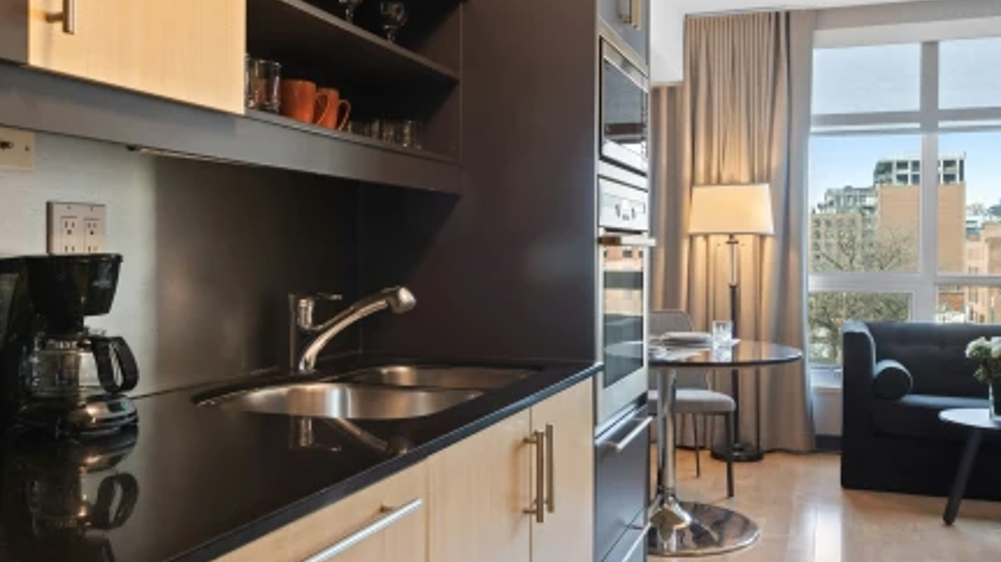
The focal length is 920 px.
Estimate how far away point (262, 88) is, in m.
1.685
